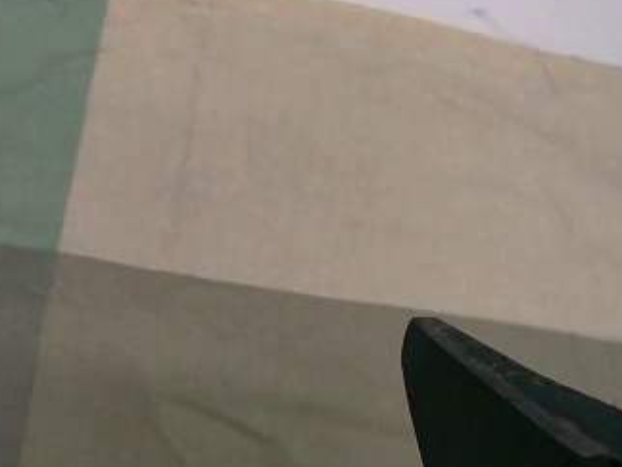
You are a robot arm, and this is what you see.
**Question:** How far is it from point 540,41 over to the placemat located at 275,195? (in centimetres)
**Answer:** Around 17.7 cm.

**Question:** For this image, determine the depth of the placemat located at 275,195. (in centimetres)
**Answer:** It's about 37.4 cm away.

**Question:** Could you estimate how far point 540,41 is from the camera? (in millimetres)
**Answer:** Its depth is about 433 mm.

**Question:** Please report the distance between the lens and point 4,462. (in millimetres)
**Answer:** Depth: 320 mm.

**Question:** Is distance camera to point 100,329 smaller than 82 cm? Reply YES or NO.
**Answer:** YES.

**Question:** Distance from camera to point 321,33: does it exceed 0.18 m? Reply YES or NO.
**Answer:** YES.

